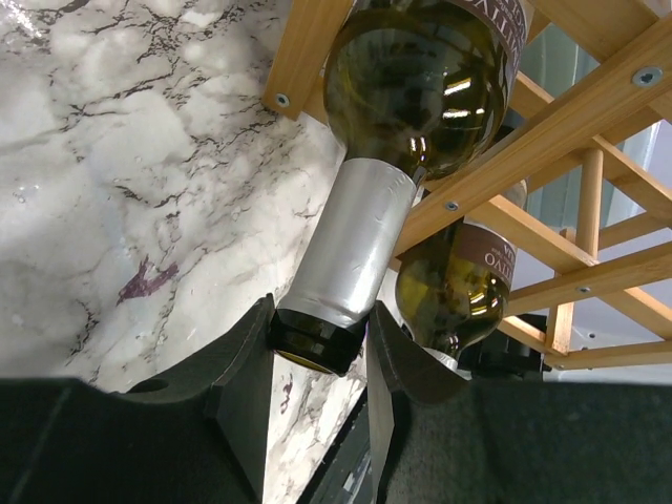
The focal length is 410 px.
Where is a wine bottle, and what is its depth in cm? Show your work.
Pixel: (456, 275)
Edge pixels: (425, 240), (492, 331)
Apparent size = sqrt((492 - 425)^2 + (331 - 240)^2) = 113 px
Actual size ≈ 7.1 cm
Distance = focal length * actual size / apparent size = 410 * 7.1 / 113 = 25.8 cm
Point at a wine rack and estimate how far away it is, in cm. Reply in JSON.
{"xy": [572, 130], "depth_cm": 16.0}
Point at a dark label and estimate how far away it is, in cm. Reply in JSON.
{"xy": [479, 246], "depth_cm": 25.6}
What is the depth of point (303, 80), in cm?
18.4
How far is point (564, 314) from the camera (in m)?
0.367
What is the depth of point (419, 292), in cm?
26.0
